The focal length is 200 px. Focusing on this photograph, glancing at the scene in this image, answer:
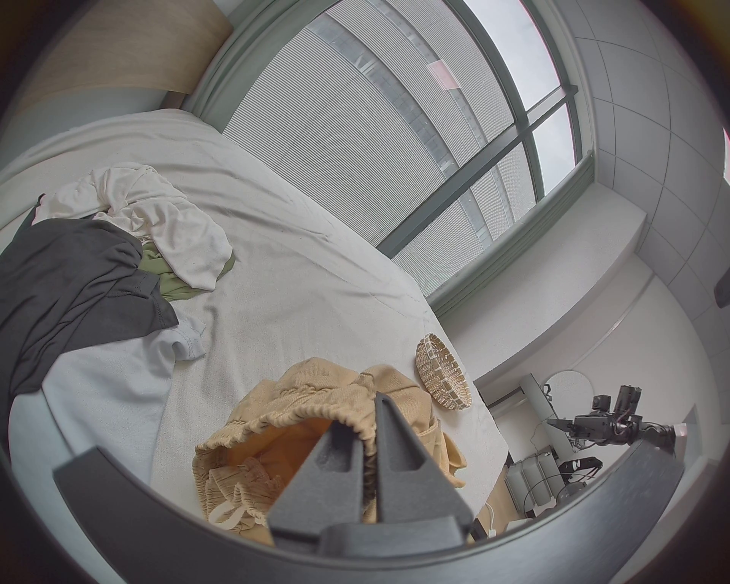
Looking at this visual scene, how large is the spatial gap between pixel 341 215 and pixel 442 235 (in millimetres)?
832

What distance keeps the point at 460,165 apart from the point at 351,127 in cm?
86.0

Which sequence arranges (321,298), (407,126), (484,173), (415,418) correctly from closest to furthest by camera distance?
(415,418) < (321,298) < (407,126) < (484,173)

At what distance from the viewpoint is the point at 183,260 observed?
8.87 inches

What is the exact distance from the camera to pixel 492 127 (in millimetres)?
1050

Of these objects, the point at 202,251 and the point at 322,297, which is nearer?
the point at 202,251

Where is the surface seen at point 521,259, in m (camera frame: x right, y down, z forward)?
(1.674, -0.342, 1.728)

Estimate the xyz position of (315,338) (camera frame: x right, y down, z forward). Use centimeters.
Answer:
(-9.5, 9.3, 37.6)

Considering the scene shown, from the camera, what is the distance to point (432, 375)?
0.511 metres

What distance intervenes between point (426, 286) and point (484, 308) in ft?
2.254

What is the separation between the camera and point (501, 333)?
165.7cm

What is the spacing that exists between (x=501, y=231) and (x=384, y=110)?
4.877 feet

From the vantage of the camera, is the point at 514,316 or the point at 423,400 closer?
the point at 423,400

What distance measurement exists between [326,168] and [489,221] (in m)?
1.416

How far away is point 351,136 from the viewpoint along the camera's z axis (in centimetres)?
96.3

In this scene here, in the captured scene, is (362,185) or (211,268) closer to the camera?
(211,268)

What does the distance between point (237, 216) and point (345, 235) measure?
24.82 inches

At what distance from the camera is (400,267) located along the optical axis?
5.348 ft

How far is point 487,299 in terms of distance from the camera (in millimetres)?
1863

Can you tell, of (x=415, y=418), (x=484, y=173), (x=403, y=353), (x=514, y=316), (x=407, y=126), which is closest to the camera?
(x=415, y=418)

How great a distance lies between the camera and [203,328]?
218mm

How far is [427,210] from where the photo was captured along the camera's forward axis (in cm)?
136.3

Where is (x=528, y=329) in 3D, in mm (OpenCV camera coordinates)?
(1540, 353, 1494)
